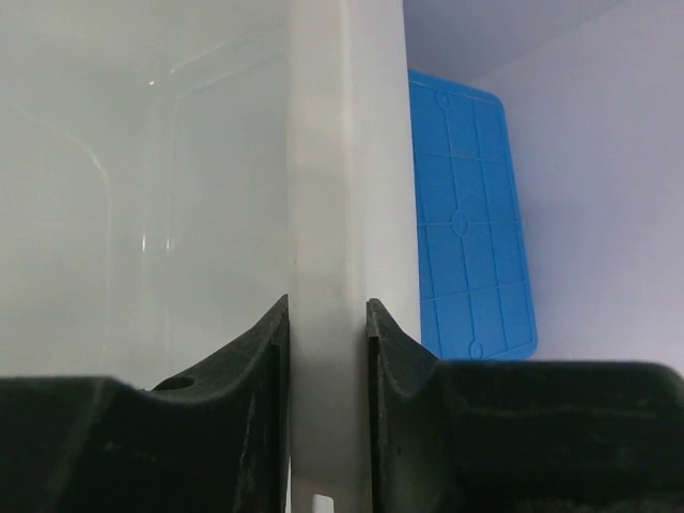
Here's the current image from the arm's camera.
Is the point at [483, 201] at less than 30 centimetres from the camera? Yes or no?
No
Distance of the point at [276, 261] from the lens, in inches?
9.6 inches
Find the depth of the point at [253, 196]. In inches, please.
9.5 inches
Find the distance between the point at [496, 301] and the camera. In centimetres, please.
47.9 centimetres
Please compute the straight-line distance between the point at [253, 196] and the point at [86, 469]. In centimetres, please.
22.0 centimetres
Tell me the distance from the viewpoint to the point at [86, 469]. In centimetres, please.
2.9 centimetres
